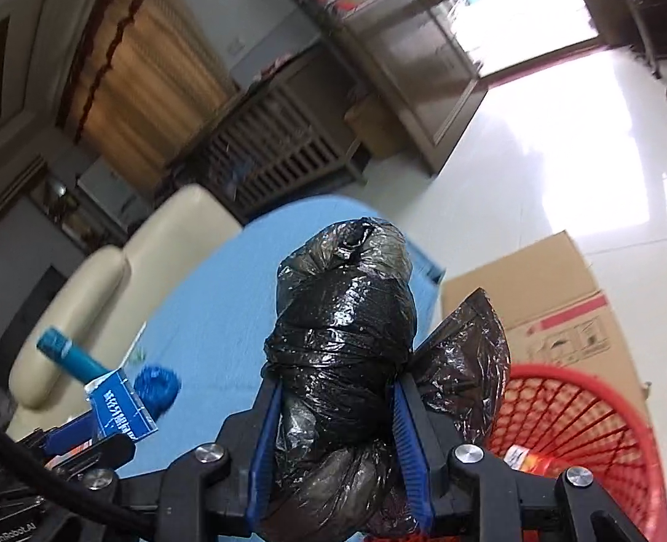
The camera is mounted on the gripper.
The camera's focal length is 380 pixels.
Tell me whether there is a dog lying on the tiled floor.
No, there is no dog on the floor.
Checking: how far is pixel (380, 342) from my camera right now? Use cm. Just the number.
11.0
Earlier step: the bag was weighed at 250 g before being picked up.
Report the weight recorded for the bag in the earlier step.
250 g
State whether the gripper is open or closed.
The gripper is partly open, with its jaws closed around an object between them.
What depth does the camera see the crumpled black plastic bag seen at (346, 334) at? Use cm. Just the number.
11.0
Please tell me the depth of the flat cardboard box seen at (549, 302) as seen from the camera. Use cm. Just the number.
44.2
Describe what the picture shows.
A gripper with blue-lined jaws holds a bundled black plastic bag in a room with a blue-covered surface, a cream sofa, a red basket and a cardboard box on a shiny tiled floor.
